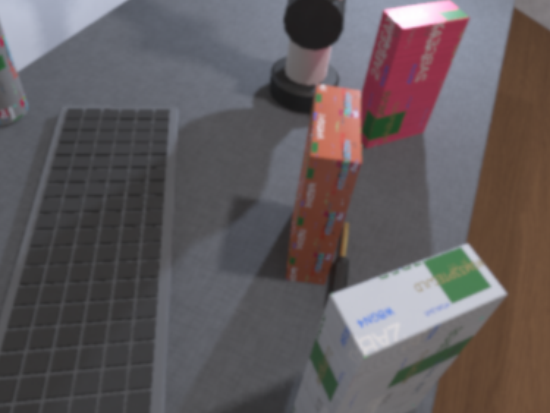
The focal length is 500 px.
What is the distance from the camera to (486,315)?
29.6cm

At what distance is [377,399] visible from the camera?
0.334m

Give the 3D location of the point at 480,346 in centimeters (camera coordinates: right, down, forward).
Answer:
(54.5, 37.0, 133.6)

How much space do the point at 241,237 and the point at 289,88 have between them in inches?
8.40

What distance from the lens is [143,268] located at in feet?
1.522

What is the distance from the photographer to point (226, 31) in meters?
0.748

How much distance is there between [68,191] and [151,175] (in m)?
0.079

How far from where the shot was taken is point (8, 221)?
19.84 inches

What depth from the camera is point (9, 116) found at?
57.4 centimetres

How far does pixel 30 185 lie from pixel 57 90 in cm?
15.5

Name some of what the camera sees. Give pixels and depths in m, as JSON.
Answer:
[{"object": "box", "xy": [408, 69], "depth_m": 0.532}, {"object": "screwdriver", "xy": [341, 265], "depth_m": 0.485}]

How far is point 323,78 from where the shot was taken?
24.88 inches

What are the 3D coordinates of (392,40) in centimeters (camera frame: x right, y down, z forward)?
(12.1, -17.2, 50.2)

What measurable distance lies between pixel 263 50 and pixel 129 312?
439 mm

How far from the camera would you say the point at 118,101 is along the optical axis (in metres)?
0.626
